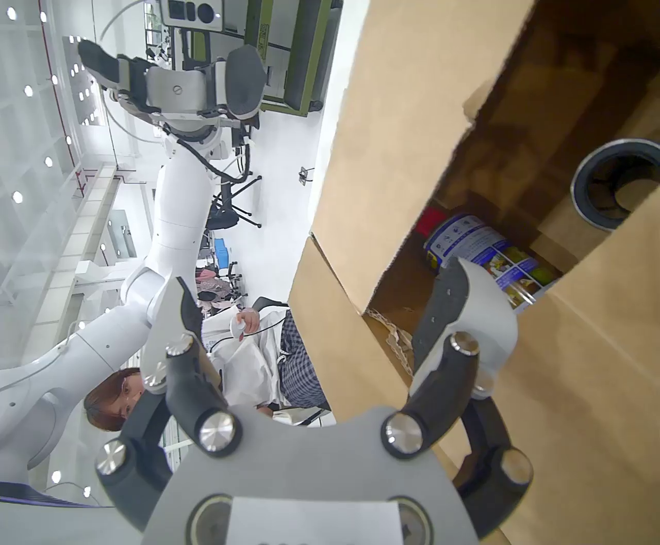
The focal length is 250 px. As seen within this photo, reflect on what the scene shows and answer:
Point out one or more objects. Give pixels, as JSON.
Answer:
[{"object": "can", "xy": [478, 247]}]

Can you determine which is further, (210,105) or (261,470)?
(210,105)

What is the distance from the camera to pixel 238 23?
1.21 meters

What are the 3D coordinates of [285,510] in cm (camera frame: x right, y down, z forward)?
(-0.7, 4.6, 4.3)

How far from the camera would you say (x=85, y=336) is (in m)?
0.37

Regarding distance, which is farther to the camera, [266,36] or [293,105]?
[293,105]

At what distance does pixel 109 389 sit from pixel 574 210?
1108 millimetres

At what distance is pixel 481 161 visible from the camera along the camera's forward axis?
9.20 inches

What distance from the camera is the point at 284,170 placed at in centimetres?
210.8

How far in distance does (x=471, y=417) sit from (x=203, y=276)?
4266 mm

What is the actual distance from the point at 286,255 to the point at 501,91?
207.7 cm

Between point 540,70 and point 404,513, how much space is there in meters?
0.30

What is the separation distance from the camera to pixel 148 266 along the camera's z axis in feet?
1.40

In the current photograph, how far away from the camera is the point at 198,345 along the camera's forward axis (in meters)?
0.08

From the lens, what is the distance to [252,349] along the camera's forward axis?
91.3 centimetres

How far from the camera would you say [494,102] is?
208 mm

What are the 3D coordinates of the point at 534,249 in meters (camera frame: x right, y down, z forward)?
(0.194, -0.011, 0.212)

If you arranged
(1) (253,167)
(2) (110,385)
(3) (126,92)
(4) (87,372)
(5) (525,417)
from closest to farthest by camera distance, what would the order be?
1. (5) (525,417)
2. (3) (126,92)
3. (4) (87,372)
4. (2) (110,385)
5. (1) (253,167)
